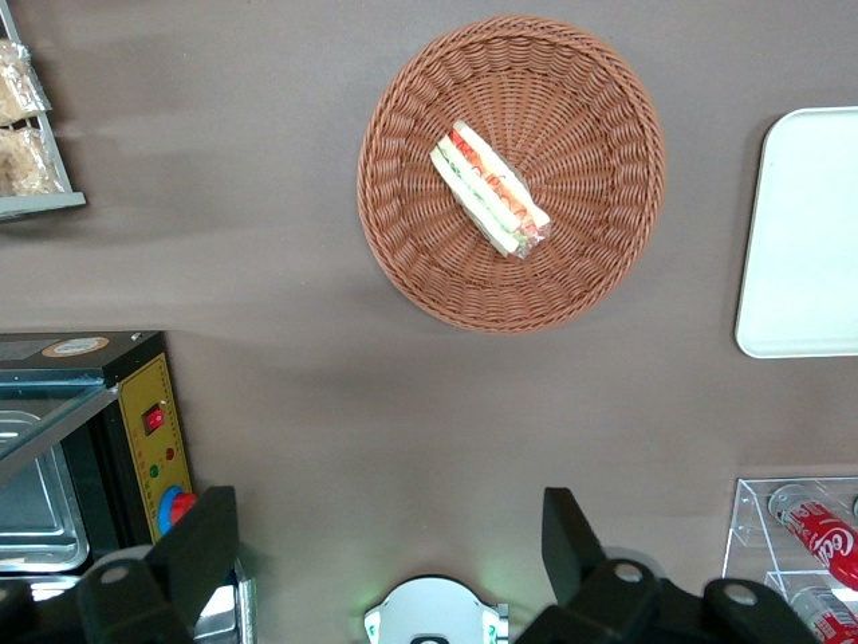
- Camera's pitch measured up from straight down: 18°
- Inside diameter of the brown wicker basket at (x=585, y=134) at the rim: 27.5 centimeters
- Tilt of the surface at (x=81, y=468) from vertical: 76°
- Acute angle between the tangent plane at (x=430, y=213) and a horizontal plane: 1°
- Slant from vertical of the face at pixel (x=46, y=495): 80°
